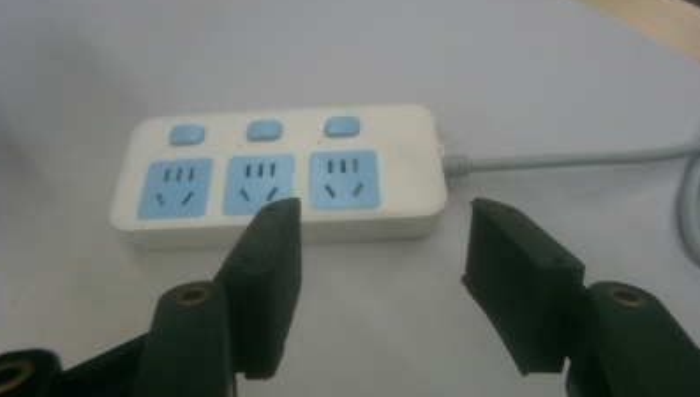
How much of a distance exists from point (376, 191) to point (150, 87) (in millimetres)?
184

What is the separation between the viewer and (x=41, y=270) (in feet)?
0.670

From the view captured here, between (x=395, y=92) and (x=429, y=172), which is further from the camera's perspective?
(x=395, y=92)

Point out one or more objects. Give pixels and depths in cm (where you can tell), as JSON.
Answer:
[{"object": "strip", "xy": [279, 175], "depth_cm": 19.4}, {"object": "cable", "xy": [586, 159]}]

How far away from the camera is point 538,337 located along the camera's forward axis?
2.87 inches

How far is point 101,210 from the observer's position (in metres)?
0.220

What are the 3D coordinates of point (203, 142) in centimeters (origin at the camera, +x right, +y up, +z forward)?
(-7.8, 3.0, 20.6)

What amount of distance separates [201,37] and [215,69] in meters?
0.037

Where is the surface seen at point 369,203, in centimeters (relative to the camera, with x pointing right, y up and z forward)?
(0.9, -0.3, 18.5)

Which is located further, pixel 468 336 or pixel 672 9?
pixel 672 9

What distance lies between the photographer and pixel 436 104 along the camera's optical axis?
0.251 meters

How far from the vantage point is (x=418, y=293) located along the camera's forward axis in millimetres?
194

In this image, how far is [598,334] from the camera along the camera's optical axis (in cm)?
6.1

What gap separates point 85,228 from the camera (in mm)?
216

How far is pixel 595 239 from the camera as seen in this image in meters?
0.206

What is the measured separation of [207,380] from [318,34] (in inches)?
10.87

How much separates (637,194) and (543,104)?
0.077 m

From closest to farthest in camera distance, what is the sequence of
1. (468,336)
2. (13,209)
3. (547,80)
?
1. (468,336)
2. (13,209)
3. (547,80)
